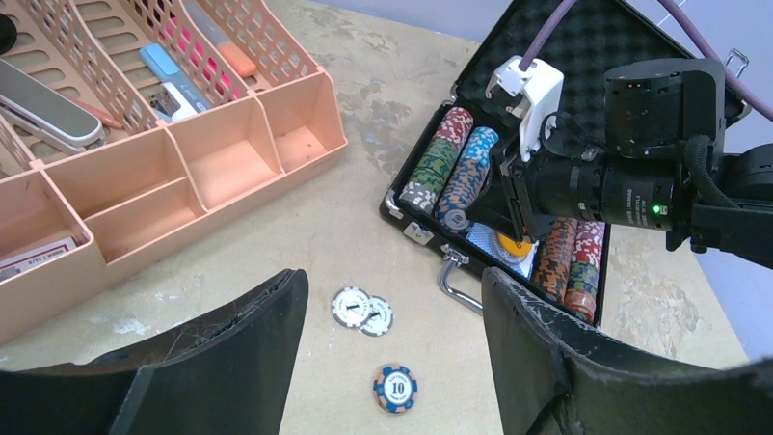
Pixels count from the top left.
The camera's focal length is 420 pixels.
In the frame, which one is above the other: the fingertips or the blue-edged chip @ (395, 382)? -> the fingertips
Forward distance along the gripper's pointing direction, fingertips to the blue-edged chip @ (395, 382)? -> 5.7 cm
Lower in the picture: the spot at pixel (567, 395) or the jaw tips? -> the spot at pixel (567, 395)
